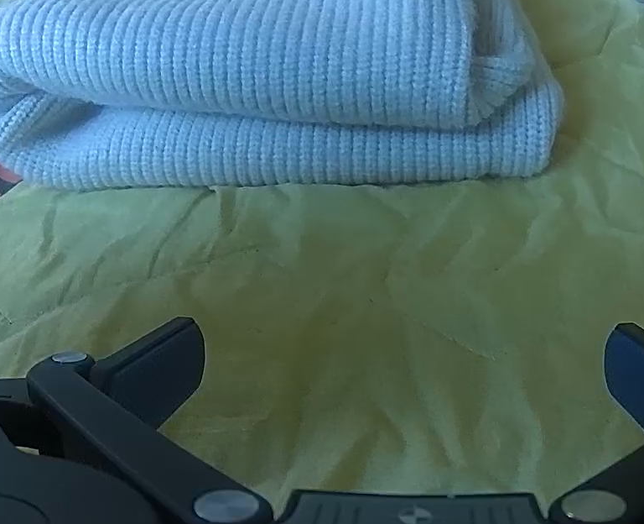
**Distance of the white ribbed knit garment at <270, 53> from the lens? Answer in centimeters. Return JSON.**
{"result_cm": 19.6}

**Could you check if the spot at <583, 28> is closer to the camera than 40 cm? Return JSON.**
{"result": true}

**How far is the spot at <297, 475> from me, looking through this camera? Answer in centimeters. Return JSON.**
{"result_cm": 15.9}

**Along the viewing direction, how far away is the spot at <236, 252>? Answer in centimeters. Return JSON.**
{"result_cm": 21.4}

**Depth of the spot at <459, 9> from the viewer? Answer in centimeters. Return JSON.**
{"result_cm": 19.5}

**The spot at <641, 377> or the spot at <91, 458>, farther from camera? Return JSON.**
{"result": "spot at <641, 377>"}

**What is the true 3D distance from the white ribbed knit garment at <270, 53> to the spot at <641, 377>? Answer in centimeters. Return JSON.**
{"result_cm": 14.8}

